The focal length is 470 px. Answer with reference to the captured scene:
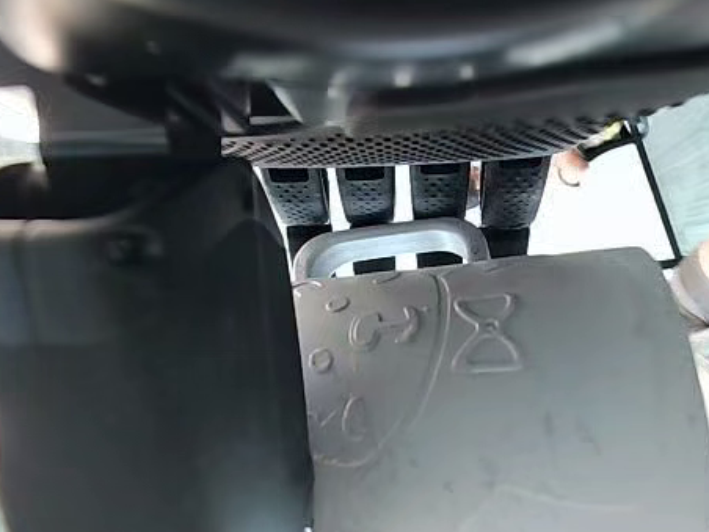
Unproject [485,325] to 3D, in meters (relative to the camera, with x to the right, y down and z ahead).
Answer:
(0.022, 0.010, 0.080)

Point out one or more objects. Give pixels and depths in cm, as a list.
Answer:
- grey cup (504, 433): 7.1 cm

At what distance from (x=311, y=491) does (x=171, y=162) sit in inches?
1.97

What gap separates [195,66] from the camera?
2.03 inches

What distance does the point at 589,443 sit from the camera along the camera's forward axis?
6.8 cm

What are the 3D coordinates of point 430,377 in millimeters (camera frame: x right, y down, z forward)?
(13, 19, 77)

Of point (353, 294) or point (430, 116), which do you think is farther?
point (353, 294)

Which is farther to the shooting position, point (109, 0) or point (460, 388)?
point (460, 388)

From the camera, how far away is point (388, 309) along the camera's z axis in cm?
8.7

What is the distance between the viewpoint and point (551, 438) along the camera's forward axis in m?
0.07

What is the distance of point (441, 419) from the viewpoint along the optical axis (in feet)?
0.24

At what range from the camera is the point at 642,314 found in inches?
2.97

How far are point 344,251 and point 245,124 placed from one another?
6.2 cm

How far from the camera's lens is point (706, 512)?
6.3 centimetres

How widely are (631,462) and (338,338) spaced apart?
50mm

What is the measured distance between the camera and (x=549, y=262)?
0.279 ft

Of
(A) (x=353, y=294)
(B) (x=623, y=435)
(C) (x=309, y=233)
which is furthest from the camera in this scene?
(C) (x=309, y=233)
